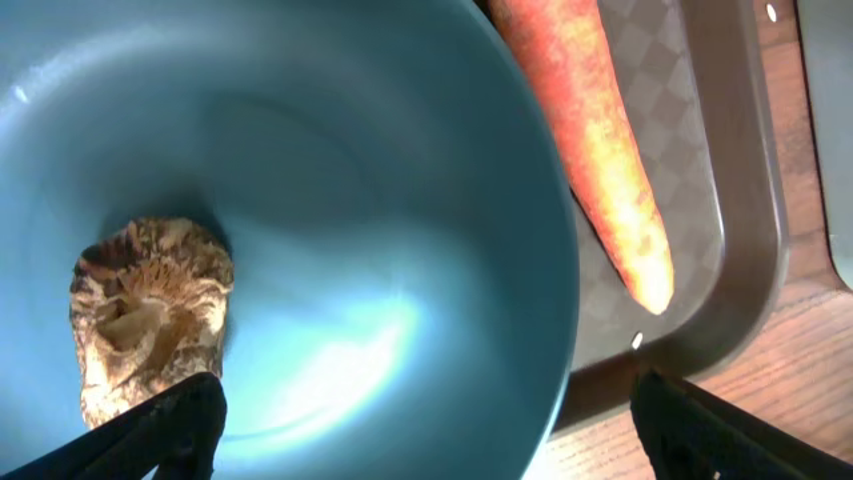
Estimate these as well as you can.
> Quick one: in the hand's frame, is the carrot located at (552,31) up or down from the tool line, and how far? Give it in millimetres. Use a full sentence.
The gripper's vertical error to the carrot located at (552,31), expressed in its own frame, is 72 millimetres up.
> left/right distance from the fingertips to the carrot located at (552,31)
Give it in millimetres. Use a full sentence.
The lateral shift required before the jaws line up with the carrot located at (552,31) is 36 millimetres right.
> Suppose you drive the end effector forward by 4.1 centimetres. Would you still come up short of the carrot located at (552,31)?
Yes
